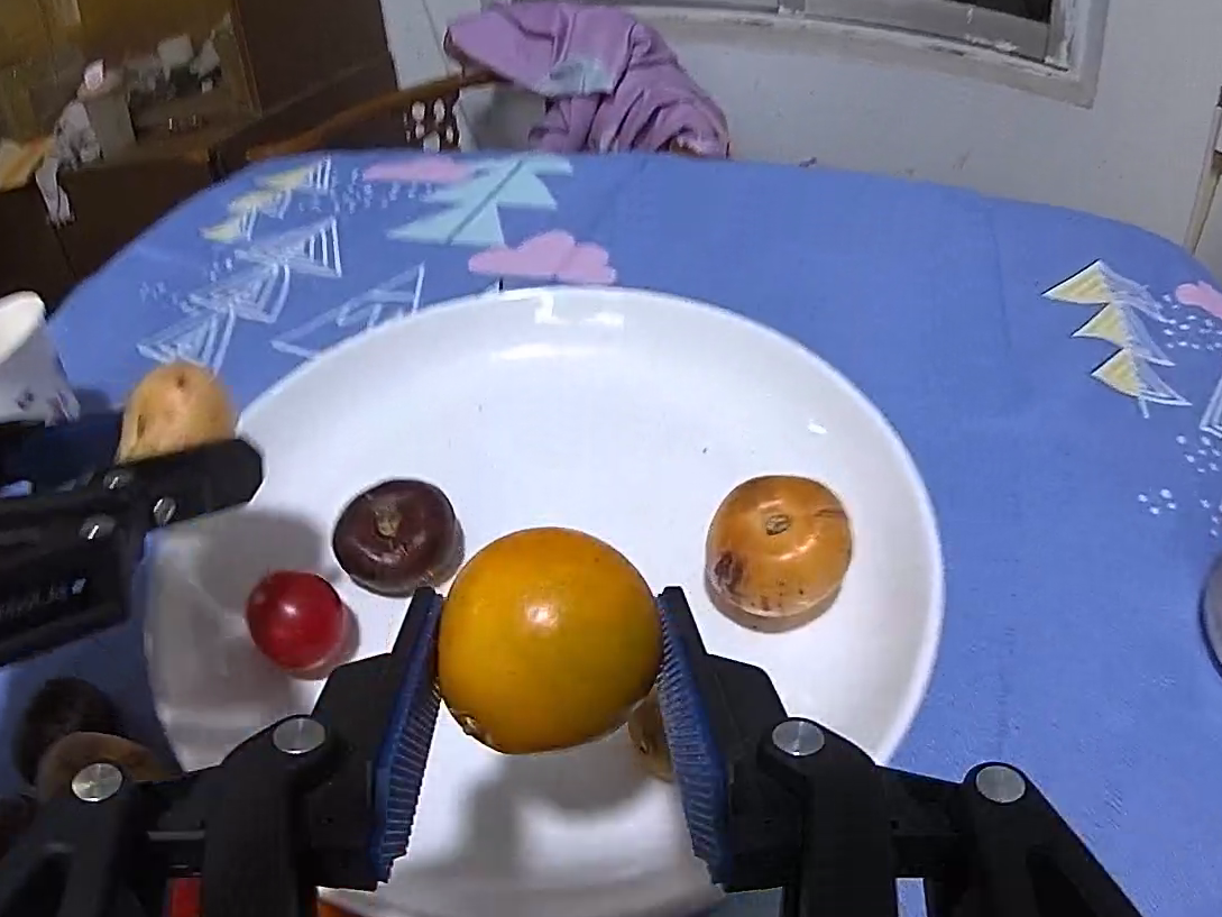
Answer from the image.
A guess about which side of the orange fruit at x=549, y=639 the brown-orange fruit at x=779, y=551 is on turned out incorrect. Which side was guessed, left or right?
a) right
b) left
b) left
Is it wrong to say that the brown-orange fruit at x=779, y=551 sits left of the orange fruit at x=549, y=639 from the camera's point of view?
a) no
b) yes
b) yes
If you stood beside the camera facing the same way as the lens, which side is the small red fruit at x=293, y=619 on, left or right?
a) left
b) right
a) left
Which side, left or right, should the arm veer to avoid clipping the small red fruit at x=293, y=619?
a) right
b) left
a) right
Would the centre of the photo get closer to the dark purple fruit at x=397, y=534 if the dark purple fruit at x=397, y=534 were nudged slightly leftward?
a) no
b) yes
a) no
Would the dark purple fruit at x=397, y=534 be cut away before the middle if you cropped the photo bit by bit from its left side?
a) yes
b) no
a) yes
